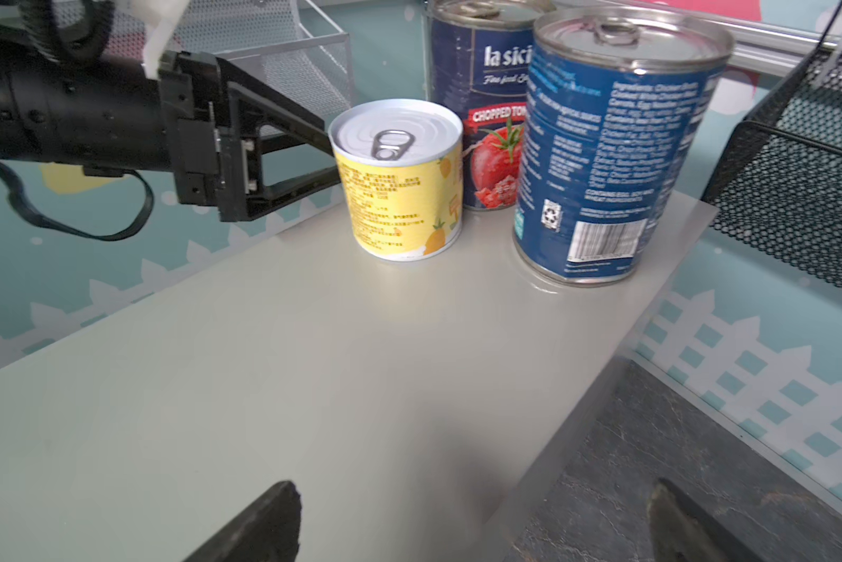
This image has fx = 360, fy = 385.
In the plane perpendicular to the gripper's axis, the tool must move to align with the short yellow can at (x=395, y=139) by 41 mm to the left and 74 mm up.
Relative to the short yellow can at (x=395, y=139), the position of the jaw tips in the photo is lower.
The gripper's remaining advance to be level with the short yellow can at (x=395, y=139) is 154 mm.
